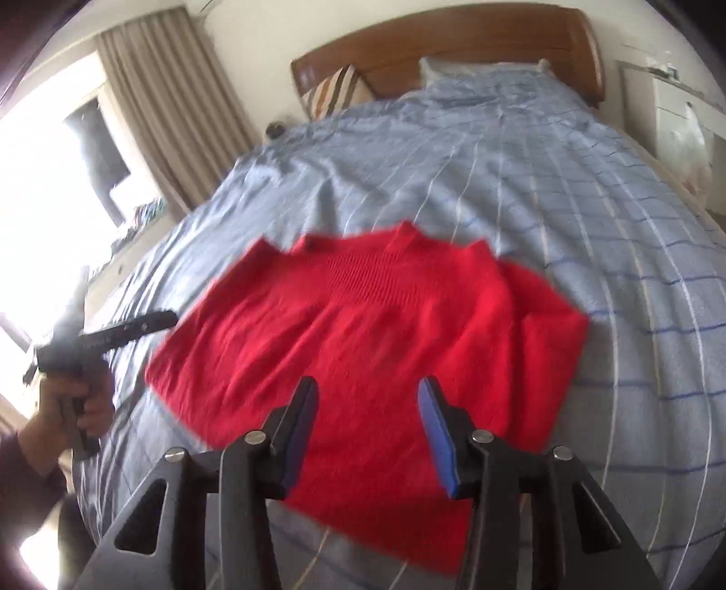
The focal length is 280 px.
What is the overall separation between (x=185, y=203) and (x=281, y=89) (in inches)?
42.44

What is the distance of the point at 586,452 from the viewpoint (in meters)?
0.105

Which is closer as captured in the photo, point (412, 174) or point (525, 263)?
point (525, 263)

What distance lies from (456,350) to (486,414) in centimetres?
4.8

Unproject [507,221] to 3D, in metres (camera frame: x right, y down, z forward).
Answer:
(0.144, -0.092, 0.249)

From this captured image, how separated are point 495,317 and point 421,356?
5.5cm

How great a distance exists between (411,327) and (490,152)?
0.411 metres

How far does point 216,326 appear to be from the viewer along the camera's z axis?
0.917 ft

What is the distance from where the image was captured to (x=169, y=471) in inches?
2.19

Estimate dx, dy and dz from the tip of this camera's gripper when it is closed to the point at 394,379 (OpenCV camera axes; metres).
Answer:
(0.016, 0.005, 0.039)

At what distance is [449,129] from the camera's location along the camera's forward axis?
60.5 centimetres

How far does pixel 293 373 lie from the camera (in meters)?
0.194

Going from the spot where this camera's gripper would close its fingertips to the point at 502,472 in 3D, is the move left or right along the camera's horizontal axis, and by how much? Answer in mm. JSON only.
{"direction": "right", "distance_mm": 35}

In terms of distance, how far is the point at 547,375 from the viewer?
0.412ft

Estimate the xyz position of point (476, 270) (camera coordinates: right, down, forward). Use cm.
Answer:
(8.6, -3.2, 20.7)

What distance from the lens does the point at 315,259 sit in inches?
12.20

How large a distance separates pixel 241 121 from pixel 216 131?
0.274m

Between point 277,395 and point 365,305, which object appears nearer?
point 277,395

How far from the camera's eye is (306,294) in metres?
0.275

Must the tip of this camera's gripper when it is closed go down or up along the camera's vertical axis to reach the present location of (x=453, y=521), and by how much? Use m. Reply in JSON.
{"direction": "down", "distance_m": 0.070}

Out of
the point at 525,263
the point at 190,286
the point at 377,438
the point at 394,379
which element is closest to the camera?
the point at 377,438

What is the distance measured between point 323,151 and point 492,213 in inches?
28.39

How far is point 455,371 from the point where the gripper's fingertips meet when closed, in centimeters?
5.8

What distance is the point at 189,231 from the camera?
2.299ft

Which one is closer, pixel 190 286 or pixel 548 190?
pixel 548 190

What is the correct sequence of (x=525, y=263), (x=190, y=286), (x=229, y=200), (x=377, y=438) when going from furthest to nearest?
(x=229, y=200), (x=190, y=286), (x=525, y=263), (x=377, y=438)

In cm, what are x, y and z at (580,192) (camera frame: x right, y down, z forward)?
(26.9, -14.9, 25.1)
